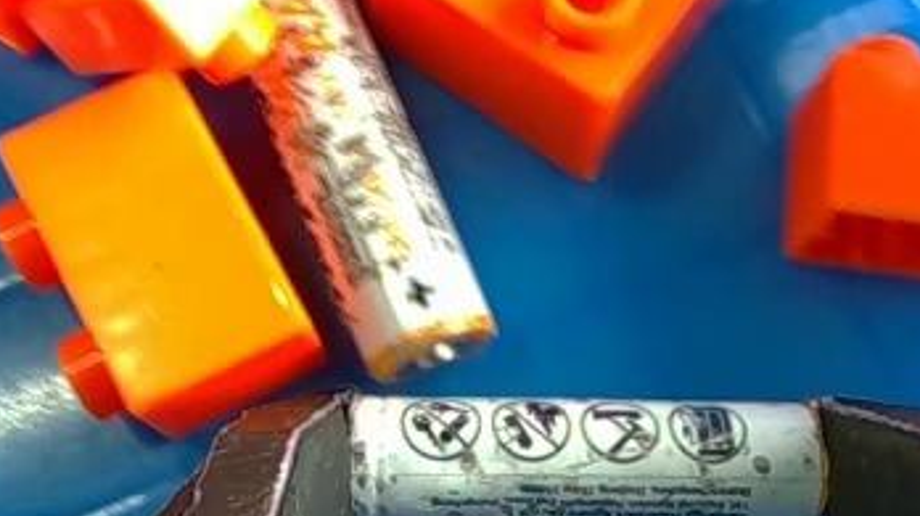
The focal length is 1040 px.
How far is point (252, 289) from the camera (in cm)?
10.3
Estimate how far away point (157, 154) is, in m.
0.105
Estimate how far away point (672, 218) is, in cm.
12.1
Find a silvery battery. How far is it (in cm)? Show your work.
Position in the image: (445, 464)
Edge pixels: (352, 465), (823, 465)
Span in the image = 823 − 352 = 471 px
True span ≈ 4.7 cm
Distance = focal length × true span ÷ span in the image = 1040 × 4.7 ÷ 471 = 10.4 cm
